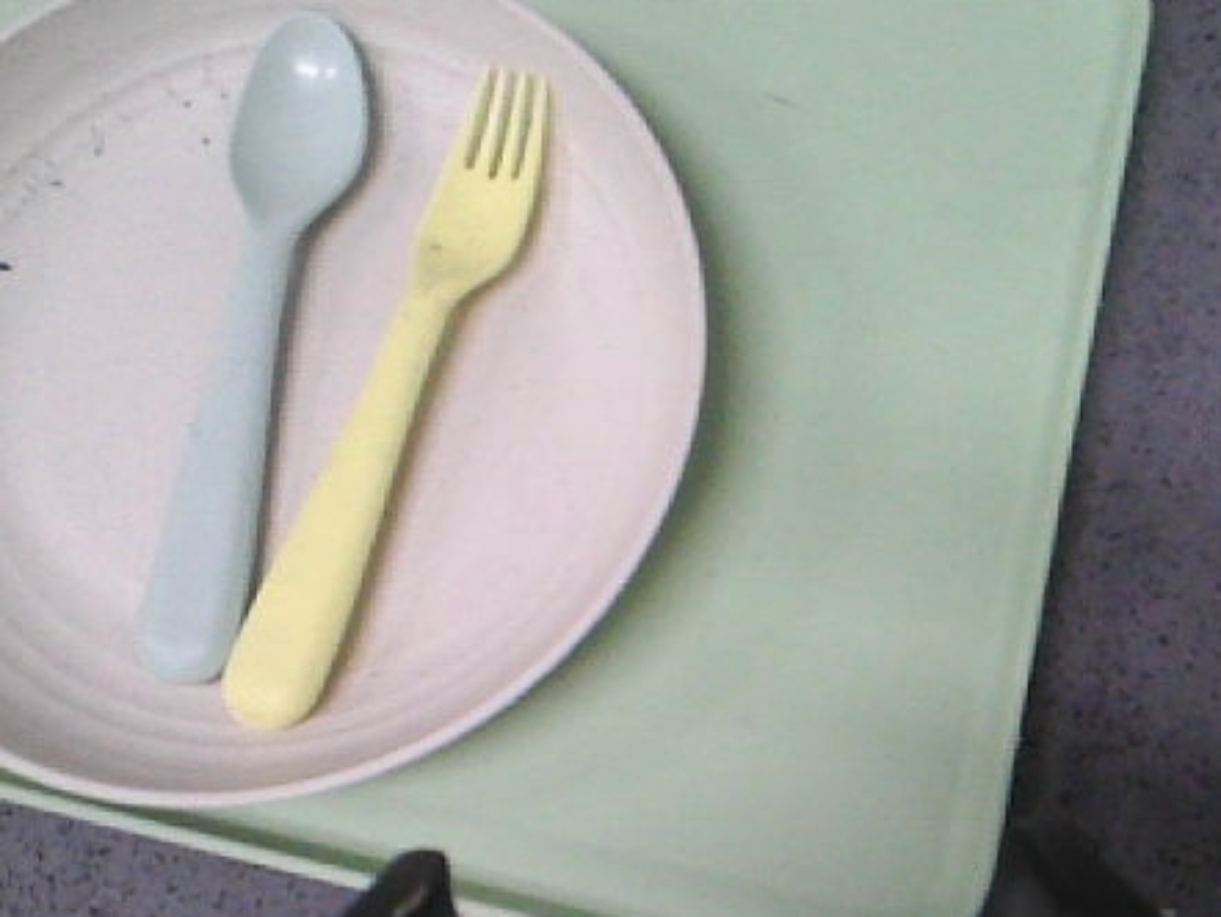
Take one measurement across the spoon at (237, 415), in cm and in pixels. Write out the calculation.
Physical size ≈ 16.1 cm
Endpoints: (179, 680), (326, 16)
Apparent size = √((326 - 179)² + (680 - 16)²) = 680 px
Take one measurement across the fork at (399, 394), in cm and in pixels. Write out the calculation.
Physical size ≈ 16.3 cm
Endpoints: (255, 725), (538, 77)
Apparent size = √((538 - 255)² + (725 - 77)²) = 707 px
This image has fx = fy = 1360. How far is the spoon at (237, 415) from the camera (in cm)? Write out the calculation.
Distance = focal length · physical size / apparent size = 1360 · 16.1 / 680 = 32.2 cm
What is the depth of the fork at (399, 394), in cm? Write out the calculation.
Distance = focal length · physical size / apparent size = 1360 · 16.3 / 707 = 31.4 cm
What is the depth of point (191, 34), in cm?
33.1
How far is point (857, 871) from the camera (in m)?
0.288
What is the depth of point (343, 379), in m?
0.318
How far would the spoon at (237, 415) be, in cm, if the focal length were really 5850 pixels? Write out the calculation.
Distance = focal length · physical size / apparent size = 5850 · 16.1 / 680 = 138.5 cm
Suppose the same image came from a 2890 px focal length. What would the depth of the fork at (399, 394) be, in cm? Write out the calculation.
Distance = focal length · physical size / apparent size = 2890 · 16.3 / 707 = 66.6 cm
